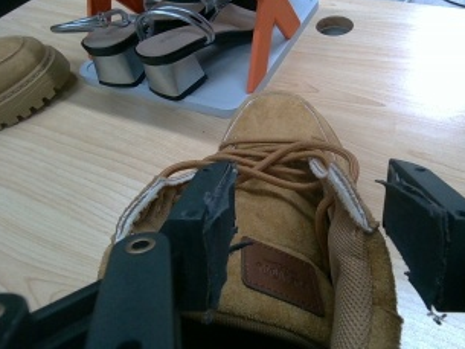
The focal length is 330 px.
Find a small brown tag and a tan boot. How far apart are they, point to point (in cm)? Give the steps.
Small brown tag: at (276, 275), depth ≈ 13.6 cm
Tan boot: at (14, 70), depth ≈ 36.0 cm
Offset across the image ≈ 32.6 cm
Depth offset = 36.0 − 13.6 = 22.4 cm
Straight-line distance = √(offset across the image² + depth offset²) = √(32.6² + 22.4²) = 39.6 cm
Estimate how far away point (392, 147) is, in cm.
30.8
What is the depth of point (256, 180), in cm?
17.8
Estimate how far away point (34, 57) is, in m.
0.373
